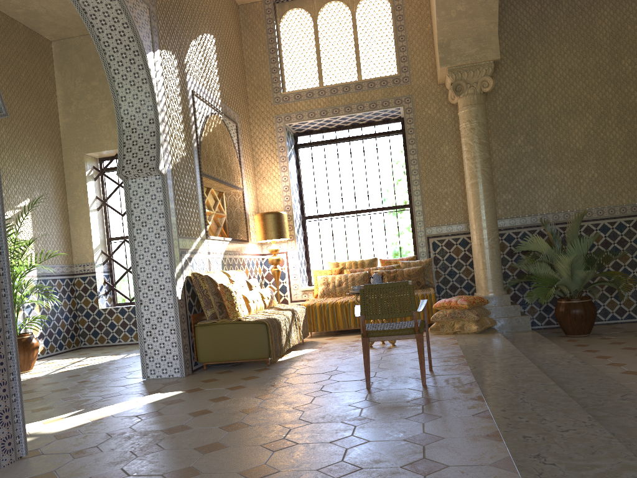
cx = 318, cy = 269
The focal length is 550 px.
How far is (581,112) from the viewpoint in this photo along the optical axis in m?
12.0

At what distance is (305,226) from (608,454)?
10.9 meters

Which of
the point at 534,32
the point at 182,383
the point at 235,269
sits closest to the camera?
the point at 182,383

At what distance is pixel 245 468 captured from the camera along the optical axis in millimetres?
4134

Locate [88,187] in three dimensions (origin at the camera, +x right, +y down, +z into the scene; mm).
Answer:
(-5920, -2114, 14186)

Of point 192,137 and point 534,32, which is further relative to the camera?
point 534,32

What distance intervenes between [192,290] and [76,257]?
668cm

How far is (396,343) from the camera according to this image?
9.68 metres

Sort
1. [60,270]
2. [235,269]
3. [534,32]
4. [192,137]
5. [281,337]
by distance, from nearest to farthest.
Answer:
[281,337]
[192,137]
[235,269]
[534,32]
[60,270]

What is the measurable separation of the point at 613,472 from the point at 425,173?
9793 millimetres

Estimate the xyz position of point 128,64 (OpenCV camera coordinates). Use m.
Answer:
(-2.84, -3.06, 8.22)

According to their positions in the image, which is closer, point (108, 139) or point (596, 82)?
point (596, 82)

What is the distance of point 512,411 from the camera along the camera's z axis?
16.2 ft

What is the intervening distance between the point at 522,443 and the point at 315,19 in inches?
464

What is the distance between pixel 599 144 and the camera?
11922 mm

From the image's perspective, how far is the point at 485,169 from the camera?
1148cm

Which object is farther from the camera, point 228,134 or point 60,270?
point 60,270

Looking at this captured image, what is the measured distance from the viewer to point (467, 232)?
40.8 ft

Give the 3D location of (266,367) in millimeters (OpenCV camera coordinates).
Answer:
(-805, 1515, 8540)

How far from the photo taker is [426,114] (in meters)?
12.6

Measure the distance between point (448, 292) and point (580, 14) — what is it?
262 inches

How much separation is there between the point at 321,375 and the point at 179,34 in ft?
20.9

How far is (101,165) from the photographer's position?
1470cm
